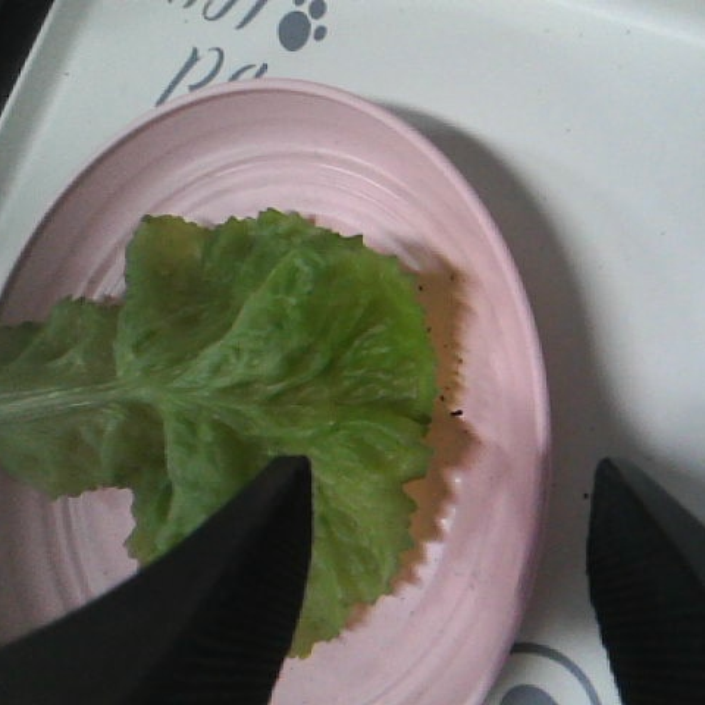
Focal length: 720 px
(1) Is the fingertip distance to the plate at (244, 147) shorter than 4in?
Solution: no
(2) The gripper should point straight at the lettuce leaf at (265, 337). How far must it move in each in-plane direction? Tell me briefly.
Solution: Move 1.8in left and 0.1in up.
